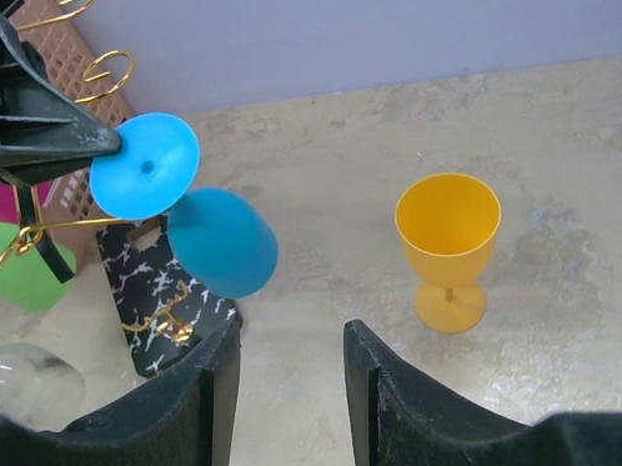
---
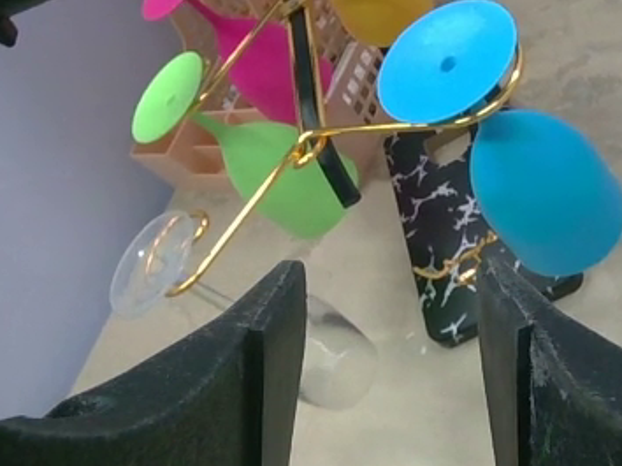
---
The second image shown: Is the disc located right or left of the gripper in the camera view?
right
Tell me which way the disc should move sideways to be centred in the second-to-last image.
right
